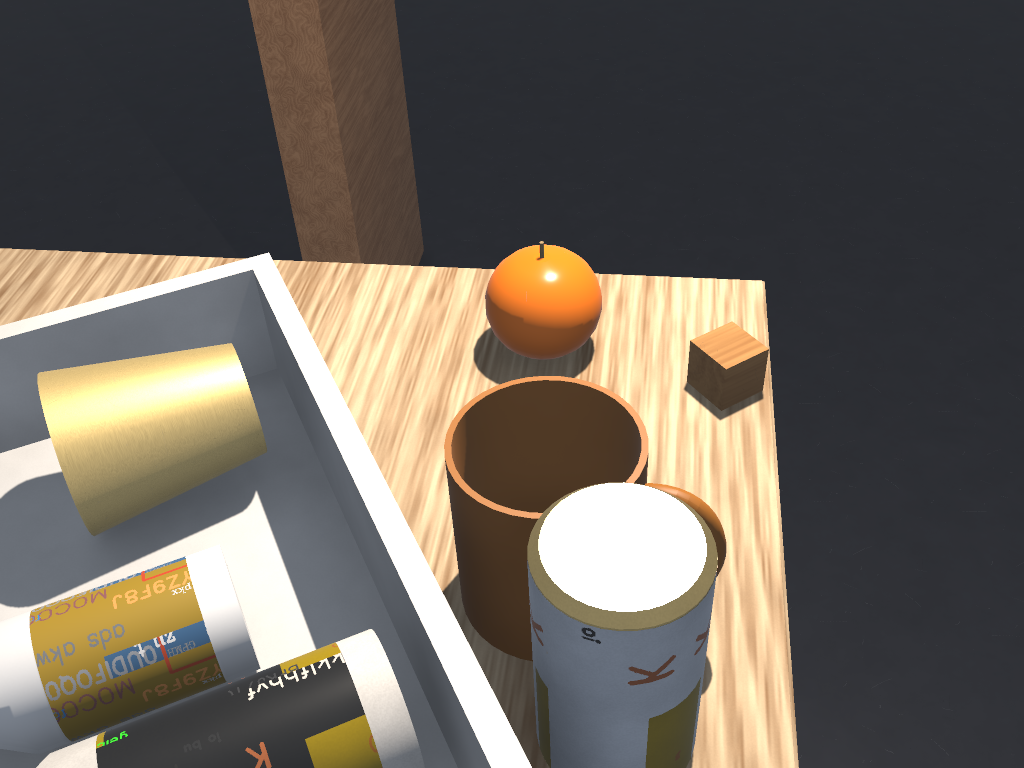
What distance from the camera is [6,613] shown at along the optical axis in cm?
50.5

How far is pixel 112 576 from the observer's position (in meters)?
0.519

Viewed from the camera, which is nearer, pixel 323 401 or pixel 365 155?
pixel 323 401

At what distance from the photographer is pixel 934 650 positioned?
4.831ft

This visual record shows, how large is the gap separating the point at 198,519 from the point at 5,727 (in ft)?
0.491

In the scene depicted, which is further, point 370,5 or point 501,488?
point 370,5

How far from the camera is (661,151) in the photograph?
2.567 meters

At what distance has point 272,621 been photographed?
0.494 meters

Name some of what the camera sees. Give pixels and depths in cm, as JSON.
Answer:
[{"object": "can", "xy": [619, 626], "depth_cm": 34.4}]

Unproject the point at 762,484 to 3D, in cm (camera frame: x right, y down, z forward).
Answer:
(13.0, 5.2, 55.0)

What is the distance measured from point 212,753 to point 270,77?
138.7cm

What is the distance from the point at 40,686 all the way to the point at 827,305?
1865 millimetres

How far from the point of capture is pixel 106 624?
428 millimetres

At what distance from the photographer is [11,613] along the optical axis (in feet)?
1.656

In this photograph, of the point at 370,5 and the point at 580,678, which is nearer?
the point at 580,678

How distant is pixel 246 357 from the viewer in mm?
621

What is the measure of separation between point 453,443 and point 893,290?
1.841 meters

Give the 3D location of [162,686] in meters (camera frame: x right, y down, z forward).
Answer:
(-0.143, 0.124, 0.433)
